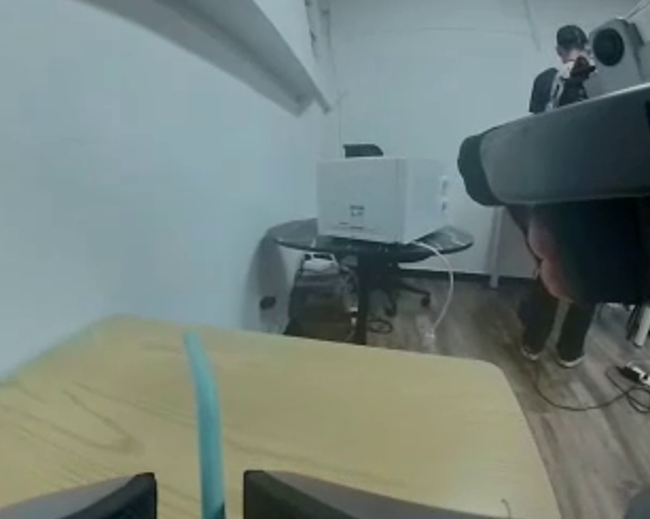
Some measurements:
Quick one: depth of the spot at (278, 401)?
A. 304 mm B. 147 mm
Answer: A
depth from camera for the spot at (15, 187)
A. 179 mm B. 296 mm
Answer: B
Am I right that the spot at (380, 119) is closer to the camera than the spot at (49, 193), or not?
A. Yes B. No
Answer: B
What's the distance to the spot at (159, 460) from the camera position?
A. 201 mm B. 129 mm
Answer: A
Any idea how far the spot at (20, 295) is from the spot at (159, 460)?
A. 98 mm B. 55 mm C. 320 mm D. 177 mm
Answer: C
